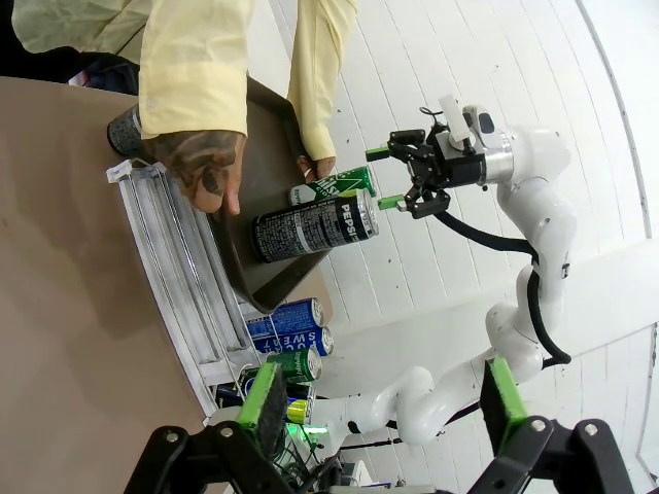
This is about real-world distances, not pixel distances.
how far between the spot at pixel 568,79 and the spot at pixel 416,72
Straight-line distance, the spot at pixel 568,79 to the spot at pixel 416,72: 85.5 cm.
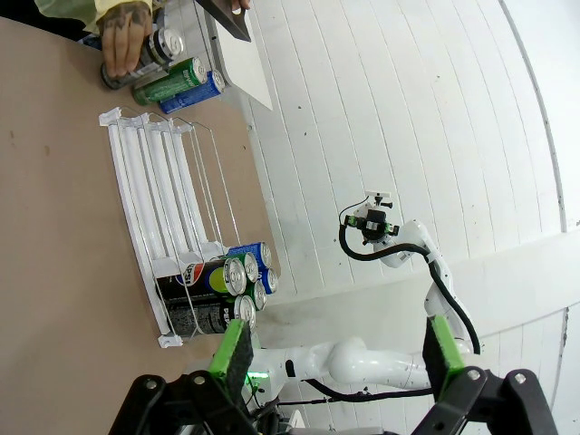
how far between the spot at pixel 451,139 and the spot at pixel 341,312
Straight-line distance, the spot at pixel 451,139 to the spot at pixel 341,312: 128.8 cm.
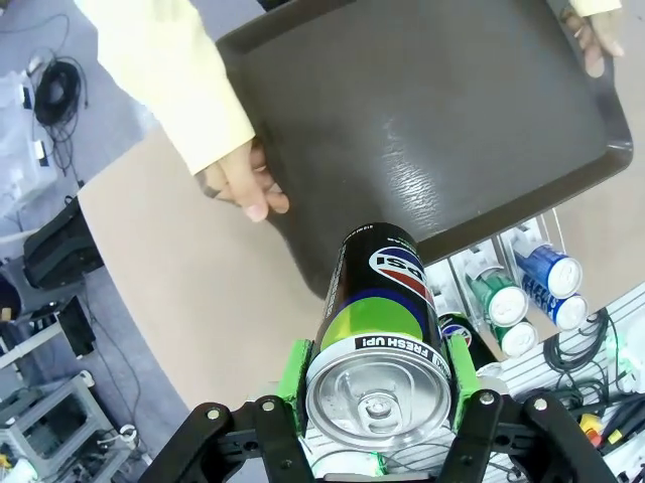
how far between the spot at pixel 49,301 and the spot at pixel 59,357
Straight-line distance, the spot at pixel 49,301 to the spot at pixel 59,357: 59.0 cm.
